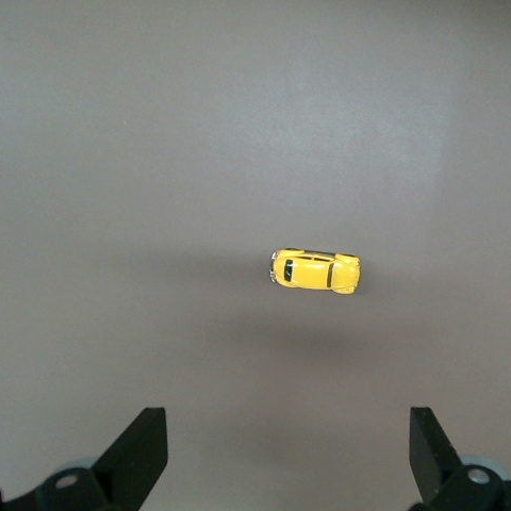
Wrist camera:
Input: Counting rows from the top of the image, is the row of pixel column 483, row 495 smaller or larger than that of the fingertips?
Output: larger
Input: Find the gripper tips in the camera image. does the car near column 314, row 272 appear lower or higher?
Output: higher
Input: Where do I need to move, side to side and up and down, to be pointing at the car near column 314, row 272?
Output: right 9 mm, up 20 mm
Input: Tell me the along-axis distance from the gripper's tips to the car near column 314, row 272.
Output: around 323 mm
